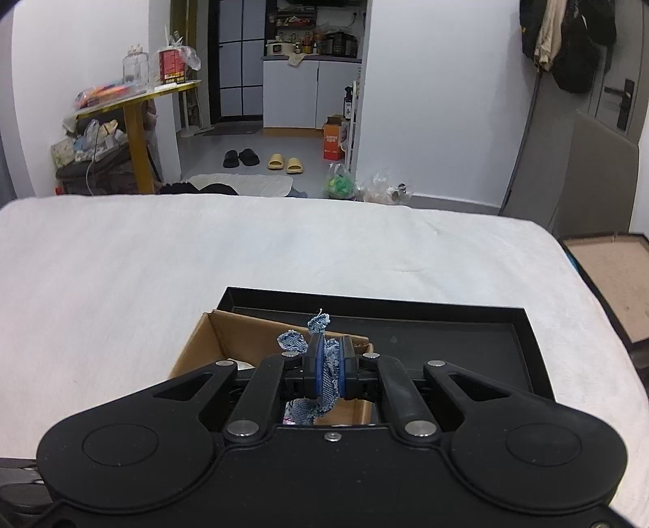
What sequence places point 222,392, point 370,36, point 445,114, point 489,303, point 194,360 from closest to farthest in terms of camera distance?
point 222,392 → point 194,360 → point 489,303 → point 370,36 → point 445,114

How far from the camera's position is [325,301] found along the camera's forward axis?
1.237 feet

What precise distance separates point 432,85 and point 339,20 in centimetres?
178.1

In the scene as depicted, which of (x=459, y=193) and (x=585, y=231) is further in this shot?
(x=459, y=193)

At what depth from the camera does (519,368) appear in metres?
0.325

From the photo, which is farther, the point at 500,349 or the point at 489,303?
the point at 489,303

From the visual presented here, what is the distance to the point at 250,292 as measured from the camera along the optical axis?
14.89 inches

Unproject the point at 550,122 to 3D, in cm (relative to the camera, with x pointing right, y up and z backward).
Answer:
(105.3, 70.2, -106.3)

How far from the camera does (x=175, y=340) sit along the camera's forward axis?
34.6 cm

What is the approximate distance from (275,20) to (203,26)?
78.2 cm

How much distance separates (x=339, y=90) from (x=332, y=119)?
50.3 cm

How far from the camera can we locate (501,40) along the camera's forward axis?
993 millimetres

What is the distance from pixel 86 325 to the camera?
1.110ft

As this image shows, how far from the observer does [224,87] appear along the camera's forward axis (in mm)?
2641

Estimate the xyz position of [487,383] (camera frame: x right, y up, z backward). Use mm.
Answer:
(44, -33, -73)

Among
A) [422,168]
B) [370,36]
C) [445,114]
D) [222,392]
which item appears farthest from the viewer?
[422,168]

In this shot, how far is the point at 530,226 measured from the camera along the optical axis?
617 millimetres

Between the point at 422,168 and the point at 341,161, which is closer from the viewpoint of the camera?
the point at 422,168

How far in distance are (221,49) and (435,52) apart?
2396 millimetres

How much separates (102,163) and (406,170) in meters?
1.508

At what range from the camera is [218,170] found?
190.4 cm

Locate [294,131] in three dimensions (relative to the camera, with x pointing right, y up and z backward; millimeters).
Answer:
(-344, 1207, -2485)

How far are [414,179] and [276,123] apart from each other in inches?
61.42
